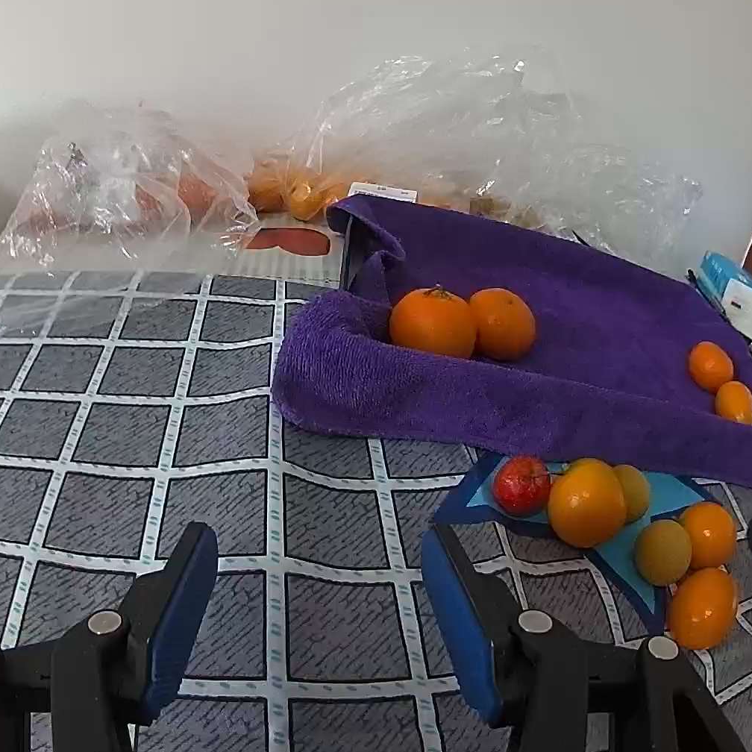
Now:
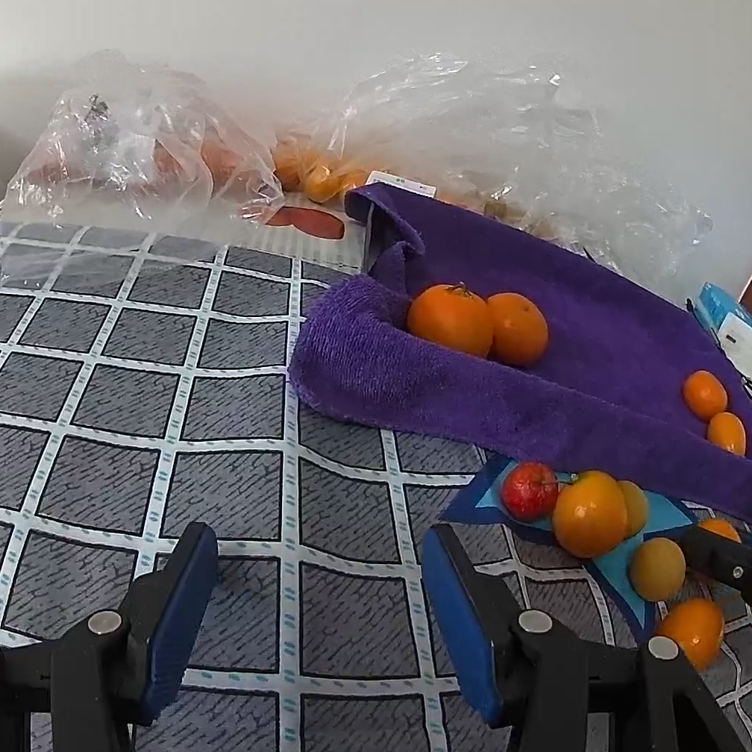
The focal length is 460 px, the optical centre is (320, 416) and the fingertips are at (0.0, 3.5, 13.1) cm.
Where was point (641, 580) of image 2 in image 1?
[648, 565]
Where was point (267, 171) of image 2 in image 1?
[240, 199]
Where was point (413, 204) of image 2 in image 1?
[393, 211]
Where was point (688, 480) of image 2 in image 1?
[691, 458]
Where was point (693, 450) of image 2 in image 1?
[696, 426]
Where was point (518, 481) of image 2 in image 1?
[507, 476]
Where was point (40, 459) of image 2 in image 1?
[45, 495]
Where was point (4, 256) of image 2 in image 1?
[1, 308]
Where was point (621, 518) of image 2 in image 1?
[618, 504]
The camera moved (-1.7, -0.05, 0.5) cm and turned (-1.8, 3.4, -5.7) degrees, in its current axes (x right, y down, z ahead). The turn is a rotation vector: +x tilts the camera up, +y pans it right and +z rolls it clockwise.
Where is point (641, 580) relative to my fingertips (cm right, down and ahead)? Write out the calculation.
In image 1: (648, 565)
Lens distortion: too large to triangulate
Estimated depth ≈ 14.5 cm
Right of the camera ≈ 13.1 cm
Down from the camera ≈ 6.7 cm
Offset = (right, down, depth) - fingertips = (13.1, 6.7, 14.5) - (0.0, 3.5, 13.1) = (13.1, 3.2, 1.4) cm
Between the fingers? no
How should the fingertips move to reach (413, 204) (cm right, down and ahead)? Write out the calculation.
In image 1: (393, 211)
Lens distortion: large, but it mostly cancels out here
Corrected for the turn = (393, 211) rotated by (1.8, -3.4, 5.7) degrees = (387, 202)
Parallax in x = 387 - 413 = -26 px
Pixels from centre = 387 - 320 = 67 px
Depth = (focal length * move right - pixels from centre * move ahead) / parallax = (460 * (-1.7) - 67 * 0.5) / (-26) = (-782 - 33.5) / (-26) = -815.5 / (-26) = 31.4 cm
Right of the camera ≈ 7.0 cm
Down from the camera ≈ -15.8 cm
Offset = (right, down, depth) - fingertips = (7.0, -15.8, 31.4) - (0.0, 3.5, 13.1) = (7.0, -19.3, 18.3) cm
Between the fingers? no
